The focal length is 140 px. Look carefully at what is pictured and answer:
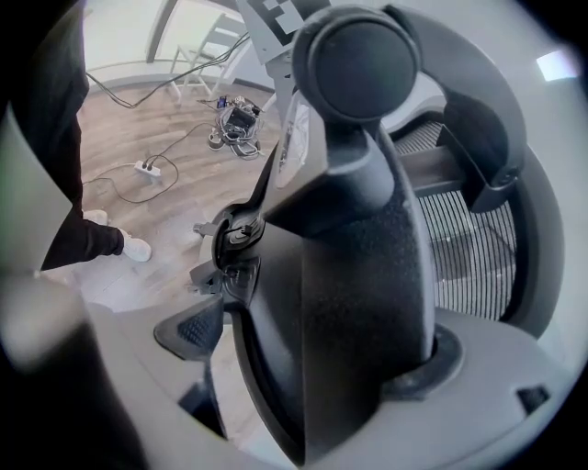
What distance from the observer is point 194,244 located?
2.496 feet

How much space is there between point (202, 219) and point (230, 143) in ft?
2.439

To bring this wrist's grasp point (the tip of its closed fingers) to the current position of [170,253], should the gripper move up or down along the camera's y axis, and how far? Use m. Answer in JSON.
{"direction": "down", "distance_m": 0.071}

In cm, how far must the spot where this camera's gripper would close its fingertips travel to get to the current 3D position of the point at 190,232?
92.2

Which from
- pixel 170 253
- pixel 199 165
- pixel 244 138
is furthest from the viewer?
pixel 244 138

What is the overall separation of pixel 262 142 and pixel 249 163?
397mm

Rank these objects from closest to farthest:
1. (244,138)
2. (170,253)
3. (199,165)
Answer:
(170,253) → (199,165) → (244,138)

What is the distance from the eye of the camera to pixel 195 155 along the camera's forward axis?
2.776ft

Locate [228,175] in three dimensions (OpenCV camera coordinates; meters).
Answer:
(-0.535, -0.466, 1.016)

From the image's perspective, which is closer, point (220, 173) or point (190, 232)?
point (190, 232)

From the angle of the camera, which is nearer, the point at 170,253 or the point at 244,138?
the point at 170,253

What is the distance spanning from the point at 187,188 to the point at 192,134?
20.61 inches

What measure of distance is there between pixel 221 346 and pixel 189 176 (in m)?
1.185

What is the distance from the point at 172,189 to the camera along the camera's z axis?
0.713 metres

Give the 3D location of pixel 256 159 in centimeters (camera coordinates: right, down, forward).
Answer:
(-37.0, -73.1, 125.1)

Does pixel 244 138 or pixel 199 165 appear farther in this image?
pixel 244 138

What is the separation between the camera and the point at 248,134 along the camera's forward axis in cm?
118.1

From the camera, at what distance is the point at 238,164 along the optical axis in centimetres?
110.0

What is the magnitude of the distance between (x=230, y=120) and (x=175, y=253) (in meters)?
1.269

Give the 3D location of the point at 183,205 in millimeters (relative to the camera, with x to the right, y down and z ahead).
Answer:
(-723, -182, 753)

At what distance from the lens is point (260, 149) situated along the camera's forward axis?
1315 mm

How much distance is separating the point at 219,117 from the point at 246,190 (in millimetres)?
803

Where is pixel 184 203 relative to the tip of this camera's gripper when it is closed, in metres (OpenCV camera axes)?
(-0.714, -0.248, 0.652)

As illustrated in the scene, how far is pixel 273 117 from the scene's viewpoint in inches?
62.96

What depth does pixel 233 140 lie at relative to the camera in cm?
104.6

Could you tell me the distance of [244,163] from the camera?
1145 mm
